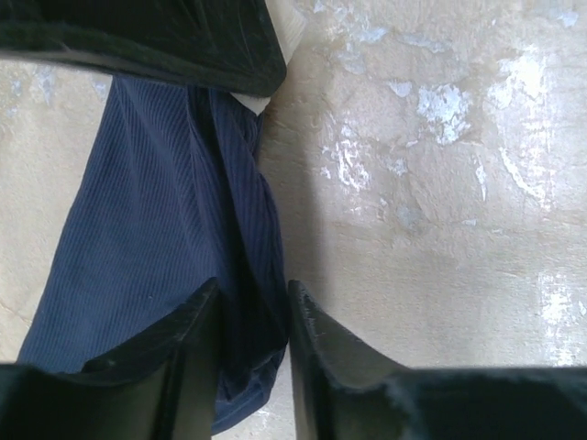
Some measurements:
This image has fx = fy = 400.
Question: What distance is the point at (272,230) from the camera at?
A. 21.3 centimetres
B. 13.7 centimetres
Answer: B

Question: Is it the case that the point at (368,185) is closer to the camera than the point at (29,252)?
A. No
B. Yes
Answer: B

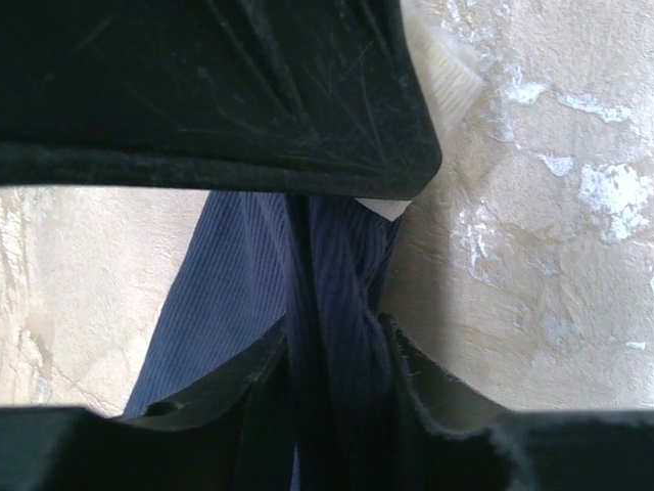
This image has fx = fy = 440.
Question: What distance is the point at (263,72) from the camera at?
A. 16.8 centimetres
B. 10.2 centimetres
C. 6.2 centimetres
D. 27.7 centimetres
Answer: C

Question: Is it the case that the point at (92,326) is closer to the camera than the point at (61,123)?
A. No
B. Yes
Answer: A

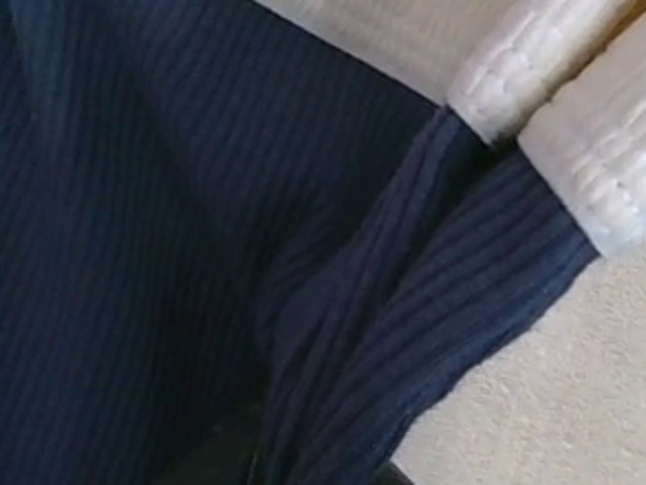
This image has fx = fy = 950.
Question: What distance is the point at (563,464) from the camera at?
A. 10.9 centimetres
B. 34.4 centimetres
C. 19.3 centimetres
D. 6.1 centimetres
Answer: C

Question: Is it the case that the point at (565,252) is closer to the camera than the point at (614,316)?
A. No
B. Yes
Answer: B

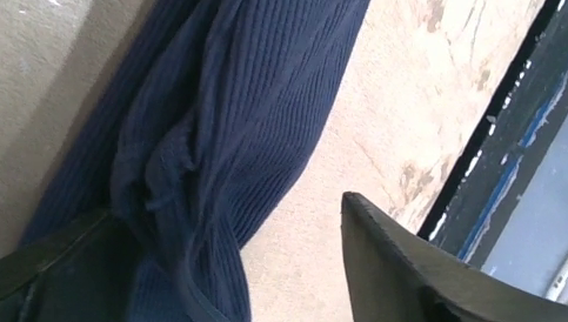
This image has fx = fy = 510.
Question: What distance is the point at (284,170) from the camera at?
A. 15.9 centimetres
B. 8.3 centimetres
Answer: A

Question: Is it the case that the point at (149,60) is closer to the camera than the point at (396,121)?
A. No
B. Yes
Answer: B

